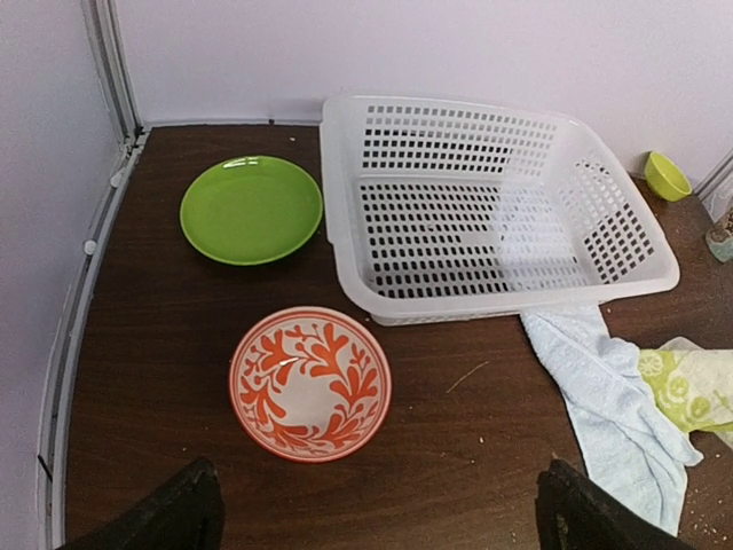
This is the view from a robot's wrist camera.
distance from camera to the orange bowl near [309, 384]? I need it in cm. A rough figure will do. Use a full sentence.
=> Seen from the camera, the orange bowl near [309, 384] lies at a depth of 30 centimetres.
How far away from the viewer does the blue towel near [607, 401] sit? I need it in cm. A rough figure will do. Use a full sentence.
=> In camera coordinates, the blue towel near [607, 401] has a depth of 33 centimetres.
Can you tell me whether point [669, 175] or point [142, 57] is closer to the camera? Use a full sentence.
=> Measured from the camera, the closer of point [669, 175] and point [142, 57] is point [142, 57].
What's the z-distance of point [458, 149] from the camera? I need it in cm. A rough figure will do. Use a full sentence.
=> Point [458, 149] is at a depth of 44 centimetres.
